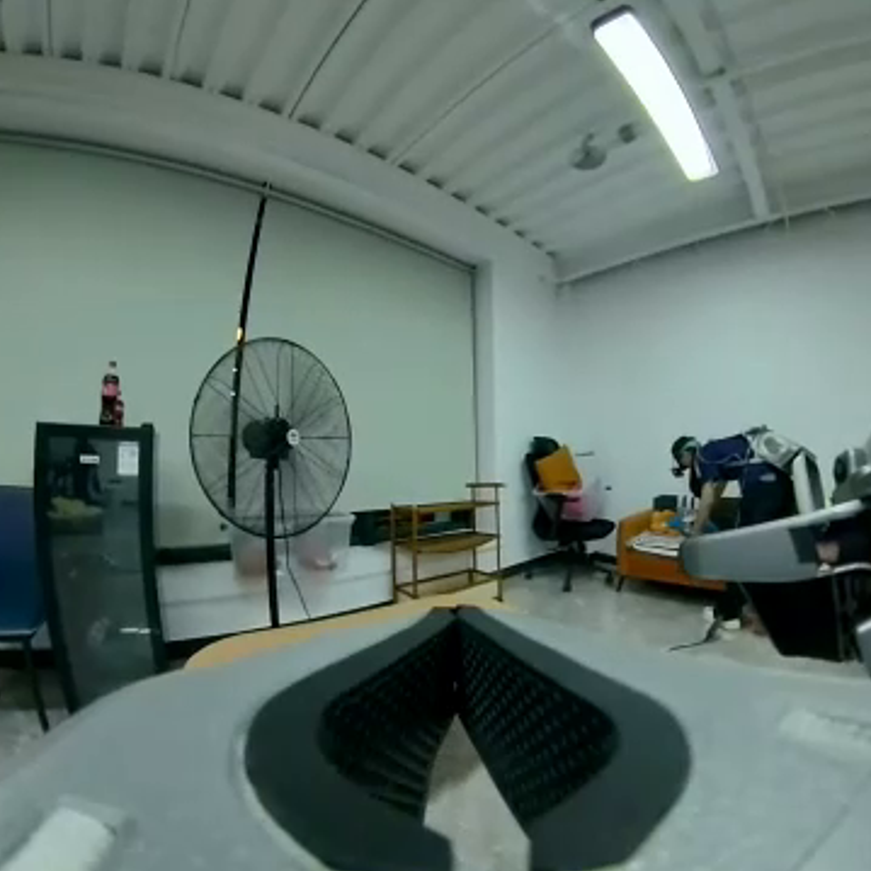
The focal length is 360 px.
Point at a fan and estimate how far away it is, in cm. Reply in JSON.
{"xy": [268, 416], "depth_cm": 133.5}
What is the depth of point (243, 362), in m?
1.27
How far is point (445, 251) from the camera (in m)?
2.73
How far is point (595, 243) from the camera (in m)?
3.03
